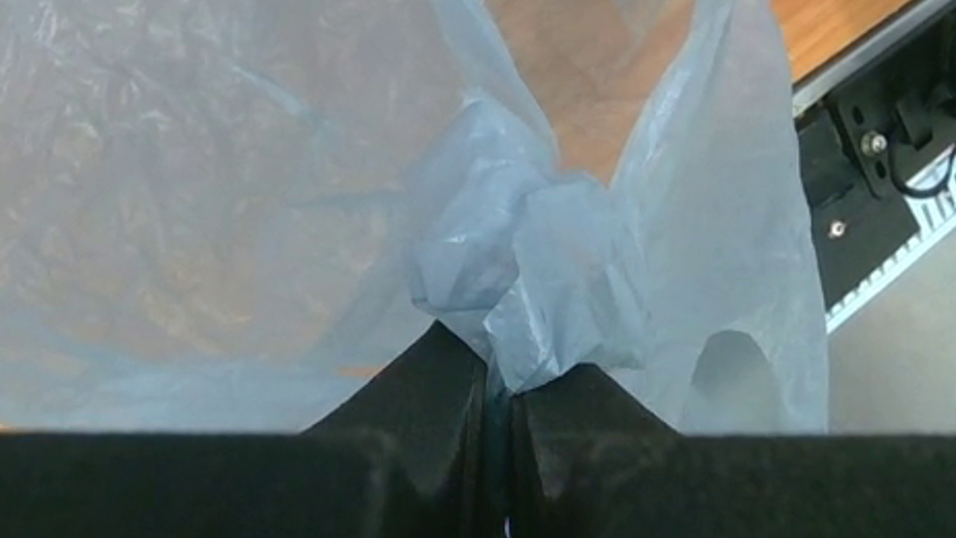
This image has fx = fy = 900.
Q: How far should the hand move laterally to line up with the pale blue-grey trash bag at (220, 174), in inches?
A: 4.3 in left to line up with the pale blue-grey trash bag at (220, 174).
Q: What's the approach distance from the fingertips to the pale blue-grey trash bag at (220, 174), in inches?
A: 5.1 in.
